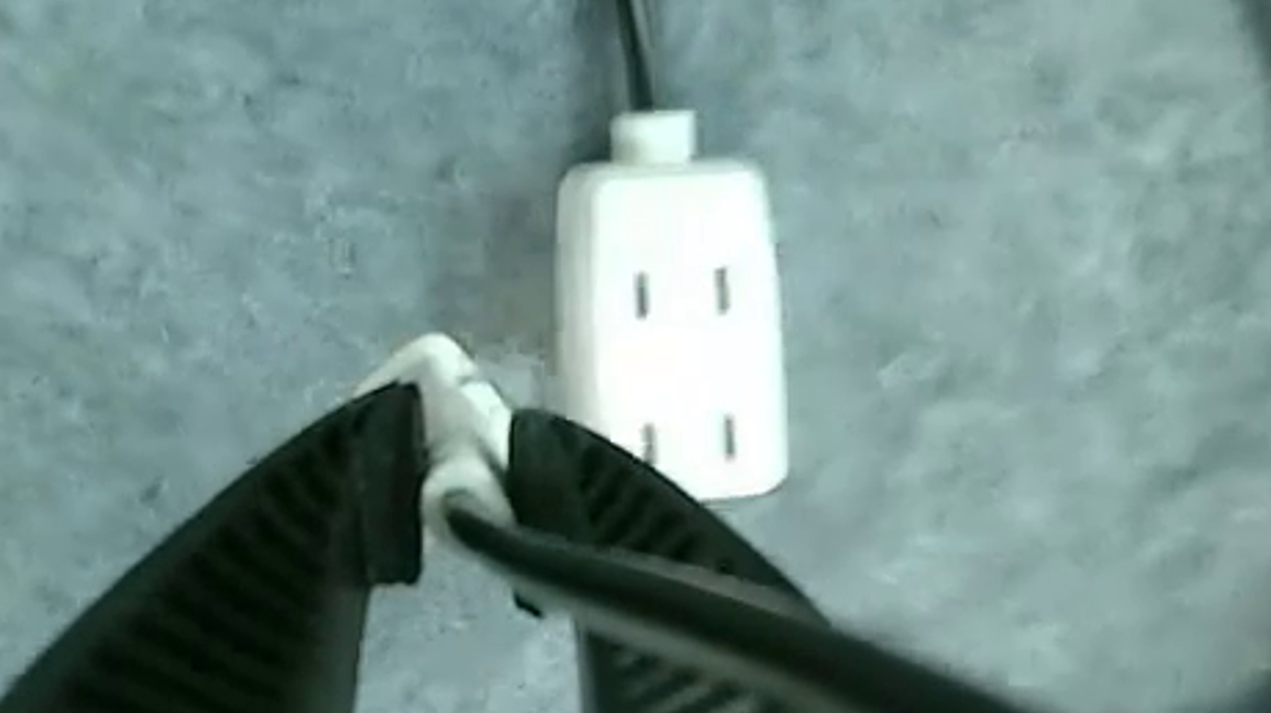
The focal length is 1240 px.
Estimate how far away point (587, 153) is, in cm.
18.8
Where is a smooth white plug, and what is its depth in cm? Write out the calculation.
Pixel: (672, 363)
Edge pixels: (559, 312), (777, 300)
Size in the image = √((777 − 559)² + (312 − 300)²) = 218 px
True size ≈ 3.1 cm
Distance from the camera = focal length × true size ÷ size in the image = 1240 × 3.1 ÷ 218 = 17.6 cm
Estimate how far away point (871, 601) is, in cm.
20.5
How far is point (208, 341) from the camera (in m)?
0.18
